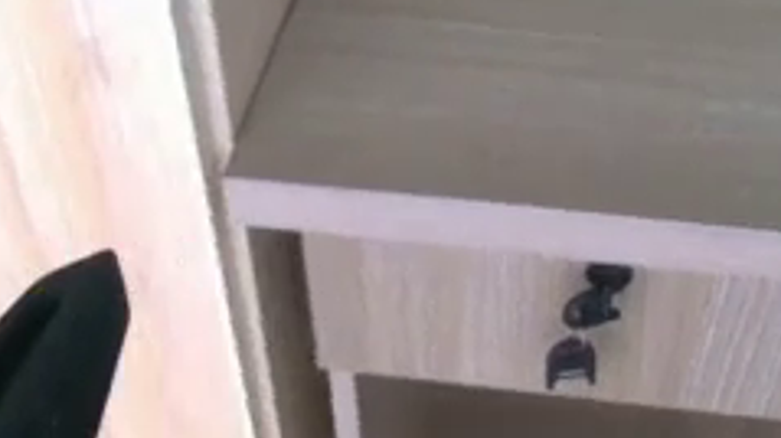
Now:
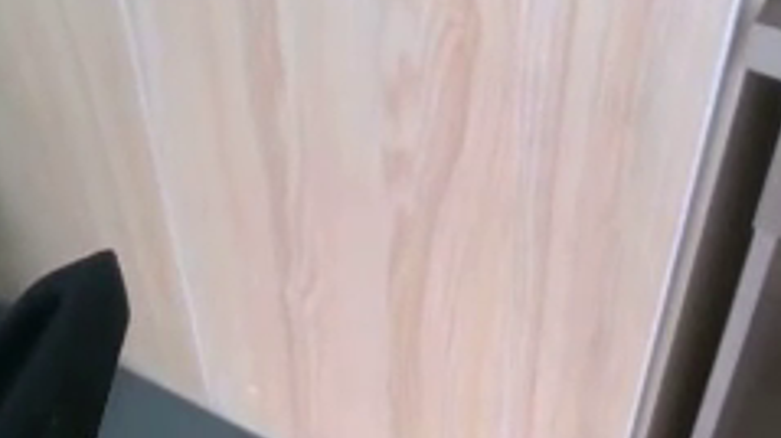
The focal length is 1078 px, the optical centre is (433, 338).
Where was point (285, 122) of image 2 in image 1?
out of view
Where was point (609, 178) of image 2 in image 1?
[142, 358]
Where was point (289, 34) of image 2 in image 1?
out of view
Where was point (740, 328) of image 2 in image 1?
out of view
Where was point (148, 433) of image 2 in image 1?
out of view
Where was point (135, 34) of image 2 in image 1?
out of view
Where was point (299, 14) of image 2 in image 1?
out of view
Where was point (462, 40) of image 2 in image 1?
out of view
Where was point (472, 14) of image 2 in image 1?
out of view
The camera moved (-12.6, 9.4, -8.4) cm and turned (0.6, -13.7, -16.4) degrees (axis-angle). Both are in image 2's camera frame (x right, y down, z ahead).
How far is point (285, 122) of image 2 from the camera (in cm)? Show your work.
Same point in image 1: out of view, so can't triangulate
Depth ≈ 79.0 cm
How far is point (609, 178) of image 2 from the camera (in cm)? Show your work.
Same point in image 1: (142, 358)
Lens distortion: small
Corrected for the turn = (142, 358) rotated by (-0.6, 13.7, 16.4) degrees = (408, 324)
Parallax in x = 408 − 609 = -201 px
Pixels from centre = 408 − 433 = -25 px
Depth = (focal length × move right − pixels from centre × move ahead) ÷ parallax = (1078 × (-12.6) − (-25) × (-8.4)) ÷ (-201) = (-13582.8 − 210) ÷ (-201) = -13792.8 ÷ (-201) = 68.6 cm
